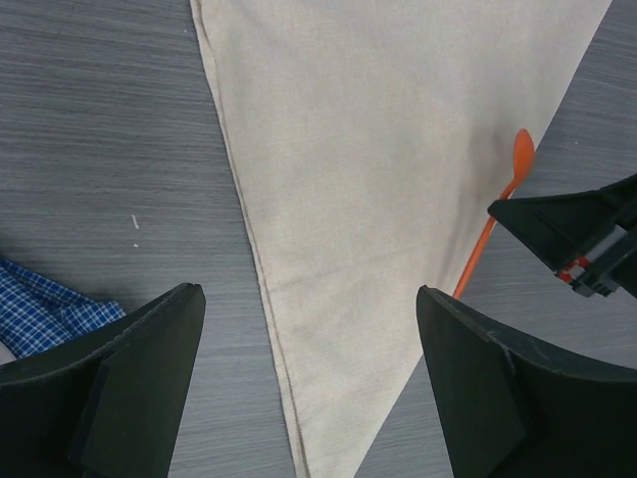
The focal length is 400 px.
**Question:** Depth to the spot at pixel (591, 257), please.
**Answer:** 27 cm

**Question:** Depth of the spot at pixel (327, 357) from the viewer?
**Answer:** 36 cm

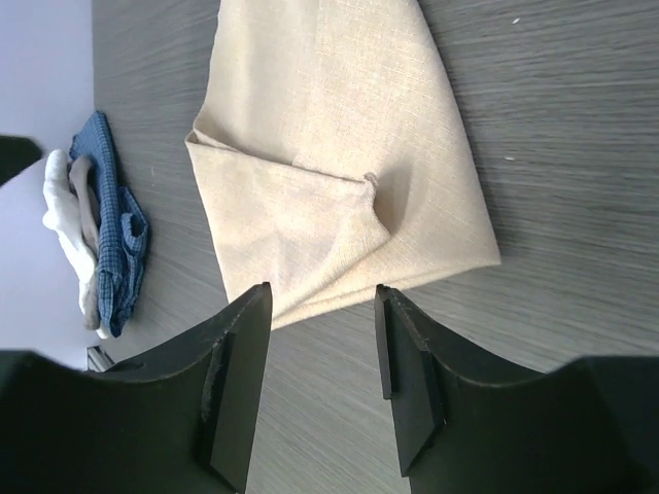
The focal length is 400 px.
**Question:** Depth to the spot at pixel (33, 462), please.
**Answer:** 4 cm

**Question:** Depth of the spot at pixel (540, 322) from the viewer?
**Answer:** 19 cm

